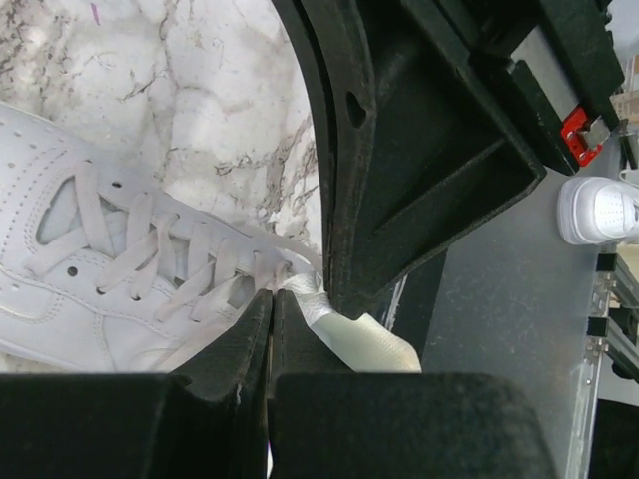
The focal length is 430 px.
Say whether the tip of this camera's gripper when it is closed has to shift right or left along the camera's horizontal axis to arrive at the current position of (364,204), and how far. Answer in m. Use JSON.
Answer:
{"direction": "right", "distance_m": 0.029}

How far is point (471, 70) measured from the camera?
0.10 m

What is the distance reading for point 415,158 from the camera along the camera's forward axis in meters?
0.13

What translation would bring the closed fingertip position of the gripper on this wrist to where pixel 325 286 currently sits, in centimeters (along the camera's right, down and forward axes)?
(1.7, -0.3, 1.0)

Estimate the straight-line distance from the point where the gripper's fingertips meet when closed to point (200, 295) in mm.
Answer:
40

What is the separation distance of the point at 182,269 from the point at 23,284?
0.199 feet

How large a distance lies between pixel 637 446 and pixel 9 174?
1.20 m

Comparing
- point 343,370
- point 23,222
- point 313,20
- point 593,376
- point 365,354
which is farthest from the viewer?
point 593,376

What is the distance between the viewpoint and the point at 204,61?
280 mm

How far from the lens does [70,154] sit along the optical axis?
0.17 m

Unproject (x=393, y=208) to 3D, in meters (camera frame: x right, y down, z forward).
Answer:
(0.023, -0.010, 0.137)

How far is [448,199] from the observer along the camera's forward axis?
143mm

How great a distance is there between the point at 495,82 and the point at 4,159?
17.0 centimetres

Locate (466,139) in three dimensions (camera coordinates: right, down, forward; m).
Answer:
(0.043, -0.029, 0.128)

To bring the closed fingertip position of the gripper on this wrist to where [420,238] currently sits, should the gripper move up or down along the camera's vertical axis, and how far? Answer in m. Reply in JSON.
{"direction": "up", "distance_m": 0.021}

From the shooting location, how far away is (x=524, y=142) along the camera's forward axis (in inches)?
4.89

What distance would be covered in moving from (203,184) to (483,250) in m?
0.34

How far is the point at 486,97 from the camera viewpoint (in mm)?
111

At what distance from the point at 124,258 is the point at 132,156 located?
0.343 ft

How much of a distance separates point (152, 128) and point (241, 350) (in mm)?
207

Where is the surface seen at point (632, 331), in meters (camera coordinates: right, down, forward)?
(0.568, 0.168, 0.807)

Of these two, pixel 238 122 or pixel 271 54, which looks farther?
pixel 271 54

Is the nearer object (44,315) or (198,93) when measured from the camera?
(44,315)

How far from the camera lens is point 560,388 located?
0.62 metres

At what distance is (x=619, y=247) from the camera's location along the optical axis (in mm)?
742

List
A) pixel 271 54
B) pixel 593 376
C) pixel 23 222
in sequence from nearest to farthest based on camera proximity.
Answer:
pixel 23 222, pixel 271 54, pixel 593 376

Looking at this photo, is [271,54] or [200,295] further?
[271,54]
